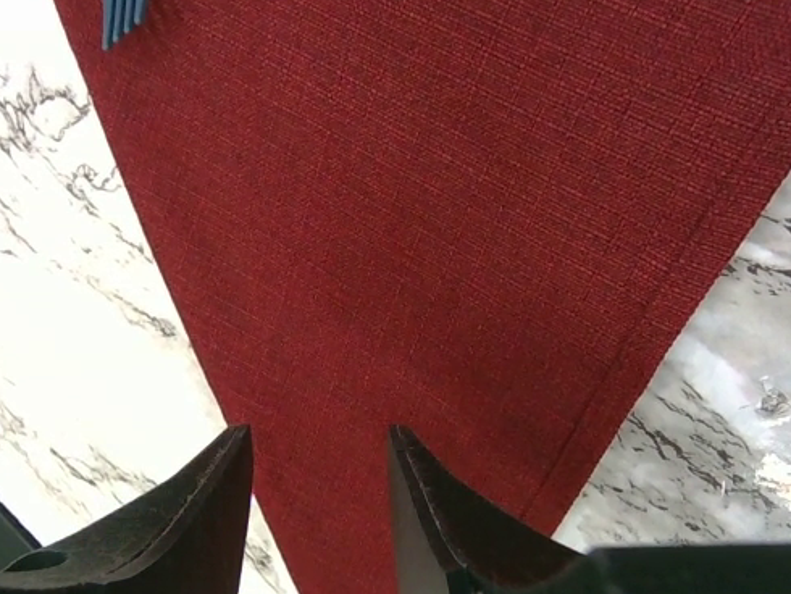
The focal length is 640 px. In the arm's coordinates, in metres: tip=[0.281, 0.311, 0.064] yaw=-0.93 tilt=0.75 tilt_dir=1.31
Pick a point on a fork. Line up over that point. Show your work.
Fork: at (133, 2)
Spot straight below the gripper: (400, 381)
Error right in the picture ≈ -0.080 m
Error up in the picture ≈ 0.107 m
Picture right, in the arm's axes = (cos(yaw), sin(yaw)) = (cos(-0.93), sin(-0.93)) = (0.598, -0.802)
Picture up, in the arm's axes = (-sin(yaw), cos(yaw)) = (0.802, 0.598)
Move = error right × picture right + error up × picture up = -0.080 × (0.598, -0.802) + 0.107 × (0.802, 0.598) = (0.038, 0.128) m
Goal = tip + move = (0.281, 0.311) + (0.038, 0.128) = (0.319, 0.439) m
Distance to move = √(0.038² + 0.128²) = 0.134 m
Lined up to begin with (within 0.02 m)? 0.134 ≥ 0.02, so no
